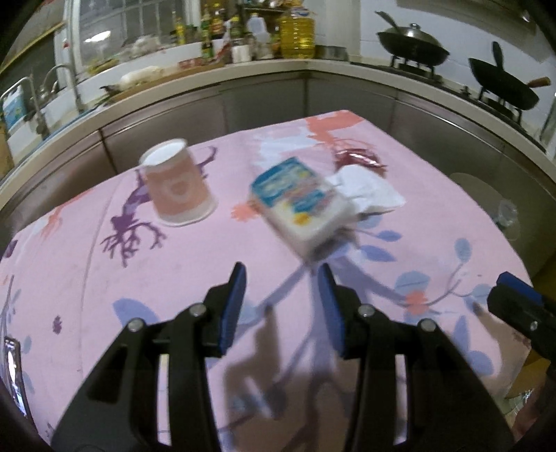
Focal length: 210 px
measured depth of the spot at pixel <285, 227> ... 18.8 cm
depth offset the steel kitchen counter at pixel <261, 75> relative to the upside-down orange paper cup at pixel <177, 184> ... 41.7 cm
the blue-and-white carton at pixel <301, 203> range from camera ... 19.4 cm
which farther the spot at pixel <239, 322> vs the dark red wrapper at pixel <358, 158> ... the dark red wrapper at pixel <358, 158>
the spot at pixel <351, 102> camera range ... 65.4 cm
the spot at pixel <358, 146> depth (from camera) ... 34.9 cm
